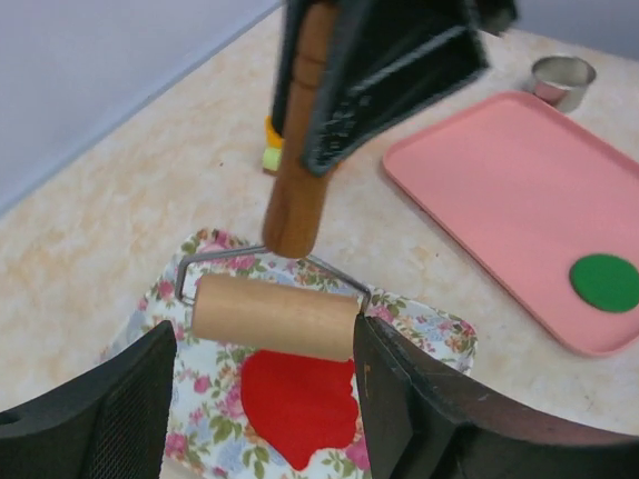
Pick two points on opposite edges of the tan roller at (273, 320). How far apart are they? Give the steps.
Actual span ≈ 3.8 cm
Opposite edges: (269, 350), (280, 285)
Span in pixels = √((280 - 269)² + (350 - 285)²) = 66 px
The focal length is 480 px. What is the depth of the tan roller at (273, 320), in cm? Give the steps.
Depth = focal length × actual span / span in pixels = 480 × 3.8 / 66 = 27.6 cm
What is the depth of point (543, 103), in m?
0.572
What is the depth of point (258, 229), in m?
0.521
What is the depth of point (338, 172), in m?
0.557
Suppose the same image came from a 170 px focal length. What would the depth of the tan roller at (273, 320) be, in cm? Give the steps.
Depth = focal length × actual span / span in pixels = 170 × 3.8 / 66 = 9.8 cm
